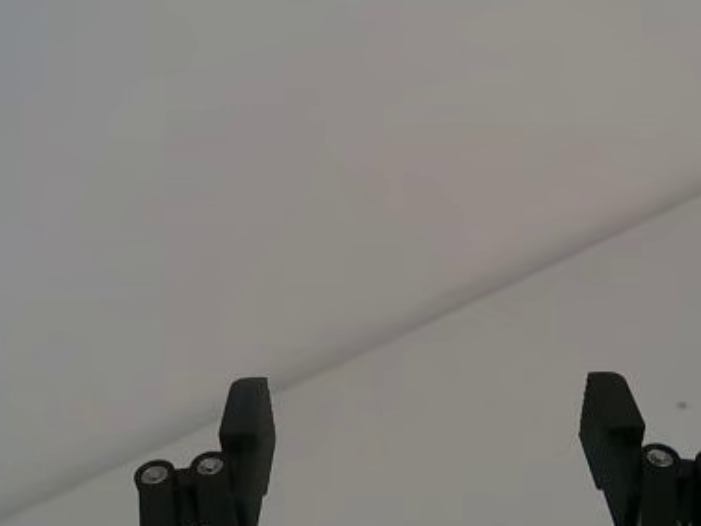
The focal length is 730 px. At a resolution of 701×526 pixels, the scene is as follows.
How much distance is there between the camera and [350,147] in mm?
395

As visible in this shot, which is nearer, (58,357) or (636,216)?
(58,357)

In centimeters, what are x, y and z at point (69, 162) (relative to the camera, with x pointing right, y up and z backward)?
(-12.1, 4.3, -32.9)

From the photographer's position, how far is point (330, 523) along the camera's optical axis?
309mm

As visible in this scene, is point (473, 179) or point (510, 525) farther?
point (473, 179)

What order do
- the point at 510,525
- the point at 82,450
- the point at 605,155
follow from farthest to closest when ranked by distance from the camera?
1. the point at 605,155
2. the point at 82,450
3. the point at 510,525

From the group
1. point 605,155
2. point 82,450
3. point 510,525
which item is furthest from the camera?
point 605,155

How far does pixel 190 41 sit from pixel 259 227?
97 millimetres

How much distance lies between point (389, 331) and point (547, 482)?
0.488ft

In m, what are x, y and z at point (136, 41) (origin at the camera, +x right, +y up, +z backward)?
(-0.090, 0.093, -0.324)

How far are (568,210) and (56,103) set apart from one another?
1.035 feet

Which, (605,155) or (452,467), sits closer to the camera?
(452,467)

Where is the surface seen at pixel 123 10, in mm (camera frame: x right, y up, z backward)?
(-93, 104, -317)

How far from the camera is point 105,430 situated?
0.377m

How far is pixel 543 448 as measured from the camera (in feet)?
1.088

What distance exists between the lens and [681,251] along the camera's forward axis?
1.553ft

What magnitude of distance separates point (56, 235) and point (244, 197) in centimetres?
8.9

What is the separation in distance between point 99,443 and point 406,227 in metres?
0.204

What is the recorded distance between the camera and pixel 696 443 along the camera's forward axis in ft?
1.053

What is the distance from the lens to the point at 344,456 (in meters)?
0.345

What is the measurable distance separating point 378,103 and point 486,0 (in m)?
0.082

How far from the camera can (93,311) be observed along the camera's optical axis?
359mm

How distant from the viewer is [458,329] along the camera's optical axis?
1.401 feet
